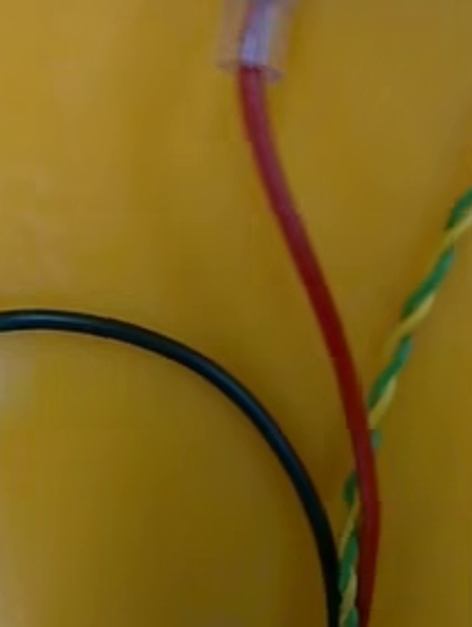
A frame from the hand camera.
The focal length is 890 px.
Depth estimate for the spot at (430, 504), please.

0.092 metres.

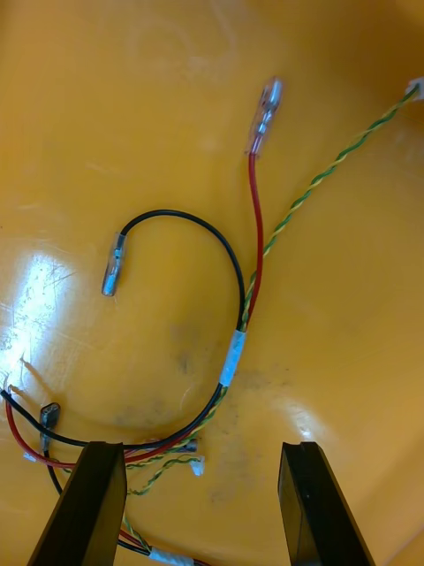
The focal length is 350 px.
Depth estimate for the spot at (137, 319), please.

0.132 metres.

